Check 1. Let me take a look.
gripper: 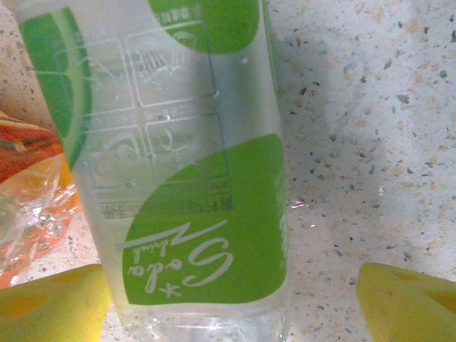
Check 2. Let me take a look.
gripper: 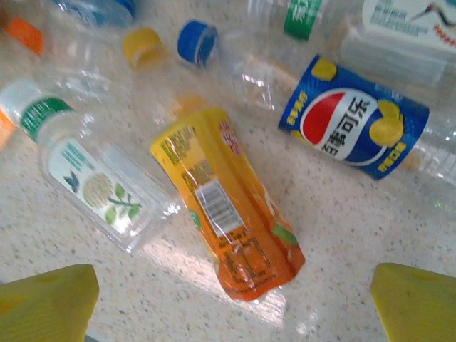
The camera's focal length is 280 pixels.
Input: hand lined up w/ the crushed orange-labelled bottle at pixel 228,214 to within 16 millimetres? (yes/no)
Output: No
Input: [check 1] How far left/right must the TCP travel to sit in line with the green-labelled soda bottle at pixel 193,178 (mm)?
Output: left: 10
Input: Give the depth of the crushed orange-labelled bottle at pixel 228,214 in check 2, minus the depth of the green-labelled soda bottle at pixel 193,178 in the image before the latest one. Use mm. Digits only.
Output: 110
